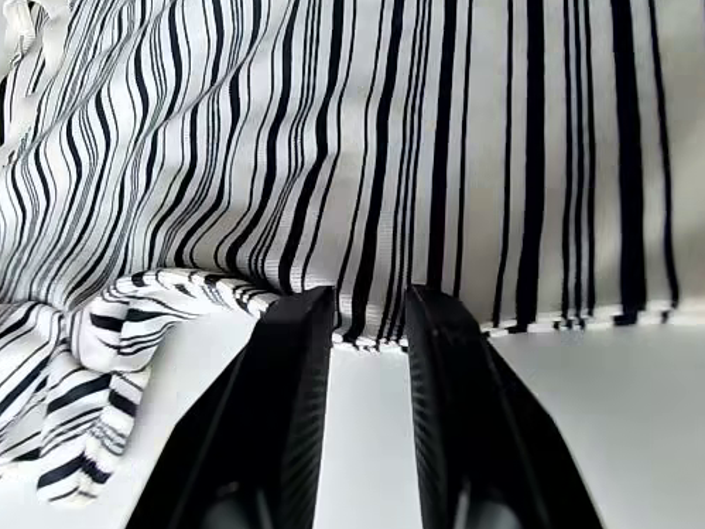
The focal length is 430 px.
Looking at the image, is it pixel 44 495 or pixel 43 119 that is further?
pixel 43 119

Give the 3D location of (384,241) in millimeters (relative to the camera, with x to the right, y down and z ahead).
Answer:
(9, -6, 116)

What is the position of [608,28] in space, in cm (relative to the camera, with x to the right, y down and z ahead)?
(6.0, -5.5, 9.9)

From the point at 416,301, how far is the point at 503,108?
0.062 m

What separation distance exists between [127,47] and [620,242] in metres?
0.238

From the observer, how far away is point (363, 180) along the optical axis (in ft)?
0.410

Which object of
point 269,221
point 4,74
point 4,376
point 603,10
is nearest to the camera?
point 603,10

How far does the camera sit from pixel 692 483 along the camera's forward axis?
0.260 ft

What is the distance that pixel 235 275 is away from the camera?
0.462 feet

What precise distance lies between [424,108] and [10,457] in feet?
0.713

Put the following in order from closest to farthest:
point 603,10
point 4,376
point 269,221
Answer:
point 603,10, point 269,221, point 4,376

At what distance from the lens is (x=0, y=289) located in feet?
0.755

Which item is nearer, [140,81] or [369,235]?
[369,235]

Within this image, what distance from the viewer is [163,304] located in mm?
151

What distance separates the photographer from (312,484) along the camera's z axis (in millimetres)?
73

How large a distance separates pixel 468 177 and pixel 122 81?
0.188m

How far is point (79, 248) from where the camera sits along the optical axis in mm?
198

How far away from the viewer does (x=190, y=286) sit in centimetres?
14.4

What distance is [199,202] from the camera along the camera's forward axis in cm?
16.3

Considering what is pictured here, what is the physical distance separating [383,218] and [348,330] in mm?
32

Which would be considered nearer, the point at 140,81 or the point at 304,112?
the point at 304,112

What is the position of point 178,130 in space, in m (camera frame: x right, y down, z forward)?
(-0.069, -0.053, 0.180)

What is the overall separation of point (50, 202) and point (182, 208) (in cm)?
10.5
